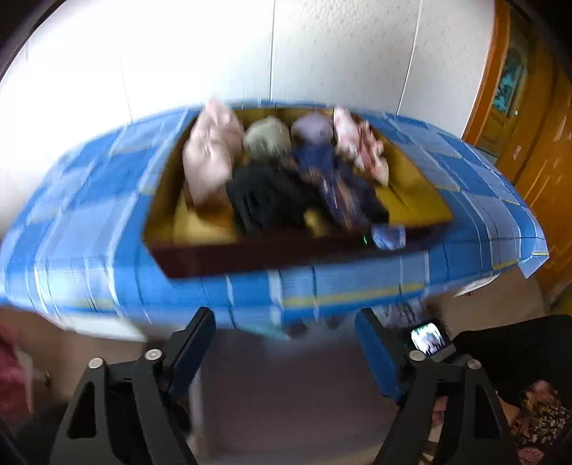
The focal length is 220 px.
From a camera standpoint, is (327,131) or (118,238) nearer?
(118,238)

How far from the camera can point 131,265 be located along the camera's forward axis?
0.606ft

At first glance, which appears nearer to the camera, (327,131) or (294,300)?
(294,300)

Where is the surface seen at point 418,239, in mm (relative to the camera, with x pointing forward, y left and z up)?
(181, -127, 9)

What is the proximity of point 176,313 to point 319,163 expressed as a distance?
8.28 inches

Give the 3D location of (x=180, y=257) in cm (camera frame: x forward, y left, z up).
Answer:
(14.6, 7.4, -0.6)

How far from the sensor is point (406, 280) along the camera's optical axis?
21.3 cm

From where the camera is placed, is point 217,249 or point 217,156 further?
point 217,156

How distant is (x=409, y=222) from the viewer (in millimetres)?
230

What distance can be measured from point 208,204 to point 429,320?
35.4cm

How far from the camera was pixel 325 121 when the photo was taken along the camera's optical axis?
301 mm

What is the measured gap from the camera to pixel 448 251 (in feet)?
0.742

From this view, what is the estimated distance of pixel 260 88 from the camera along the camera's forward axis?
45.8 cm

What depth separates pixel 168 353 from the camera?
0.242 ft

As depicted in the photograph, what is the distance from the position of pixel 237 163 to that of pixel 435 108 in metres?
0.742

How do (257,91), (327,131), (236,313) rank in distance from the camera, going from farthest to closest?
(257,91) → (327,131) → (236,313)

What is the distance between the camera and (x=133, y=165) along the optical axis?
28.6 centimetres

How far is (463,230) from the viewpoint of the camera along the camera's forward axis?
0.243 meters

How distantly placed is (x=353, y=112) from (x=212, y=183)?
0.484 meters

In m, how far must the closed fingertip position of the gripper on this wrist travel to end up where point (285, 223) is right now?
0.075

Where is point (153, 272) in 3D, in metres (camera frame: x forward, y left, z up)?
(0.187, 0.126, -0.023)

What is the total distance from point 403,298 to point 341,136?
0.231 m

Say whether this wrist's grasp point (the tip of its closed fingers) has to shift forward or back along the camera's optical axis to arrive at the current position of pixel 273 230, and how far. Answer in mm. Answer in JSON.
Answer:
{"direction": "forward", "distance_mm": 43}

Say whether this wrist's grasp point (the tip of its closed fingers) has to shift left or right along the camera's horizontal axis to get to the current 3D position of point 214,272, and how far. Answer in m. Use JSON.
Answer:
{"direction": "left", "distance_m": 0.056}

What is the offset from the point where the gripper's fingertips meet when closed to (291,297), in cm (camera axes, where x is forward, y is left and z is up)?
(7.2, -0.7, -1.0)

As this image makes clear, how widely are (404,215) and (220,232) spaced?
0.213 metres

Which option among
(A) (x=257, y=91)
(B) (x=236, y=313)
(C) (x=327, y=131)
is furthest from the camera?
(A) (x=257, y=91)
